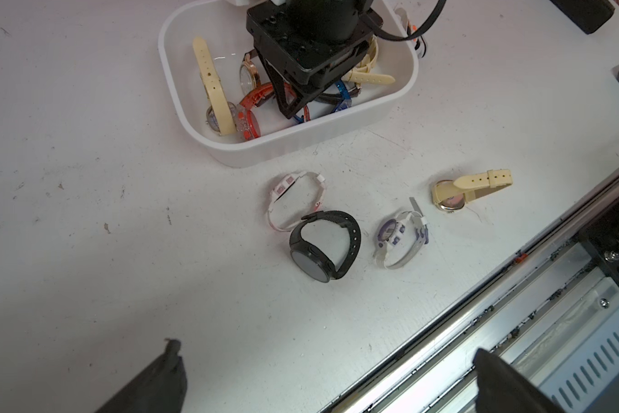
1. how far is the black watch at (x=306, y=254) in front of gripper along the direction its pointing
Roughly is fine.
15 centimeters
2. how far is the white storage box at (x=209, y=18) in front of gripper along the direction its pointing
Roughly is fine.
30 centimeters
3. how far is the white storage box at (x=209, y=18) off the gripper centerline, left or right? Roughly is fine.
12 centimeters to the left
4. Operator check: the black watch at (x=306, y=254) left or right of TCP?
left
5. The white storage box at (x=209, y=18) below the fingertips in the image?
no
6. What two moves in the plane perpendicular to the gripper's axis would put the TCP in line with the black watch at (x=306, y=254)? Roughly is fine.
2 centimeters to the left, then 7 centimeters down
